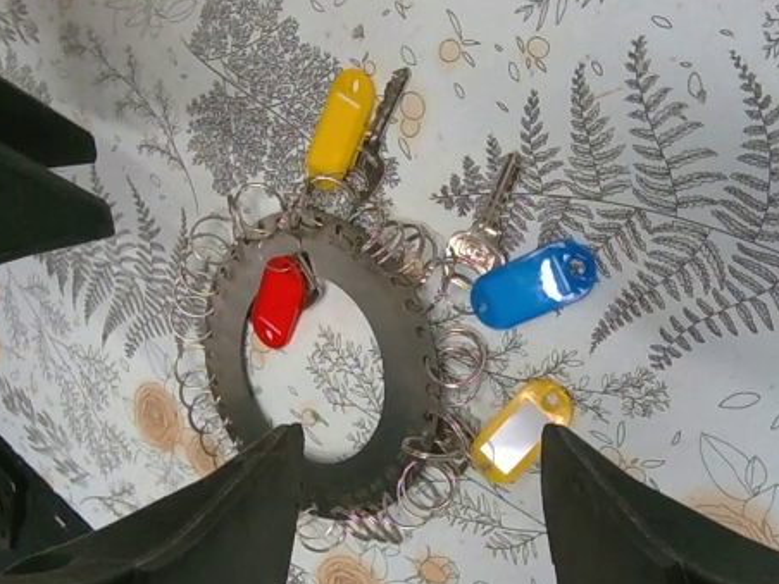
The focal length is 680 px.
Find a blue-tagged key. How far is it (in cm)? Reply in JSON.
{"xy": [554, 276], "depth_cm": 23.3}
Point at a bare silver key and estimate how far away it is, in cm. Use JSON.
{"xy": [369, 167], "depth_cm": 26.9}
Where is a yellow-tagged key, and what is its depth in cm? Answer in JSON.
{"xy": [507, 447], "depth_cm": 26.2}
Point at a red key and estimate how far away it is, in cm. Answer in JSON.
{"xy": [281, 293], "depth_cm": 29.8}
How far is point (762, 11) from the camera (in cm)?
19.1
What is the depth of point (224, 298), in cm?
32.3
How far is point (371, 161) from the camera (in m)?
0.268
